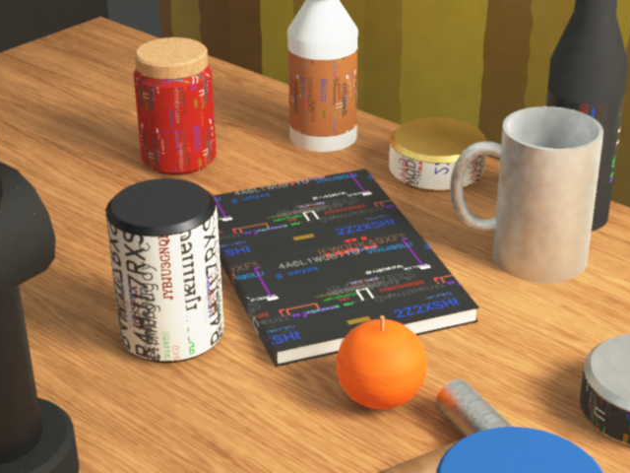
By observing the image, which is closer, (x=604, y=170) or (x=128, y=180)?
(x=604, y=170)

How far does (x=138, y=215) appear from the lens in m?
0.800

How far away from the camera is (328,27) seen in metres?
1.061

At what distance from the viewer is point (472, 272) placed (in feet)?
3.080

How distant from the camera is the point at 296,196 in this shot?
1017mm

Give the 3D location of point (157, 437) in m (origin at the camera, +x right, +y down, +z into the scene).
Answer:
(-0.101, 0.128, 0.778)

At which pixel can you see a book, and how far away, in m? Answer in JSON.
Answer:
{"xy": [331, 264], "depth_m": 0.926}

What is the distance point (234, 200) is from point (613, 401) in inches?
15.20

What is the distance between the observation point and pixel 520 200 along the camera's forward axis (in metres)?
0.898

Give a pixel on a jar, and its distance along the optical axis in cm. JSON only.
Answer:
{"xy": [174, 105], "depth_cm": 103.7}

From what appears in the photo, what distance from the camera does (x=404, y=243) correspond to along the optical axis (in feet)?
3.119

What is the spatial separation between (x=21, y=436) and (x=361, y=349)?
0.707ft

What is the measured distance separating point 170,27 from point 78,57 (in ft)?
0.722

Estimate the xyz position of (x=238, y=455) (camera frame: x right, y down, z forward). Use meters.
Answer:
(-0.048, 0.137, 0.762)

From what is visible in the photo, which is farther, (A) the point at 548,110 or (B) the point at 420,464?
(A) the point at 548,110

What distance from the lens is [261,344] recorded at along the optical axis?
2.828 ft

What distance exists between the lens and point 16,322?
0.675 m

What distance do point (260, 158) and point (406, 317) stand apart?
0.973 feet
